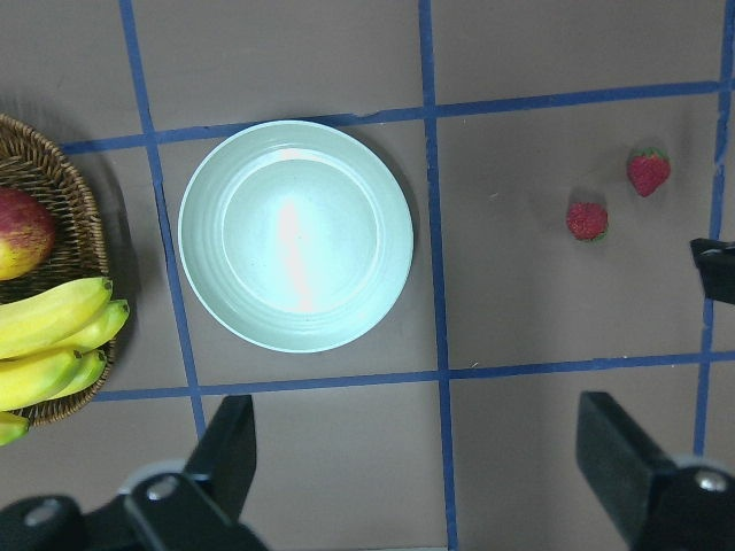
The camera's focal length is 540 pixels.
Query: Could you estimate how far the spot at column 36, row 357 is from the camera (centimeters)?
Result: 42.2 cm
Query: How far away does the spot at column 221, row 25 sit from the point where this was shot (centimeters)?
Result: 43.2 cm
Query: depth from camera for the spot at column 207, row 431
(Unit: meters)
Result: 0.122 m
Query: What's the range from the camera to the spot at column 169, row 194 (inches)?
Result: 18.4 in
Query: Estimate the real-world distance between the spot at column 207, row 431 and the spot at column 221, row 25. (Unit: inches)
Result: 15.7 in
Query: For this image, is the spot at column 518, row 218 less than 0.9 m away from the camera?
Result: Yes
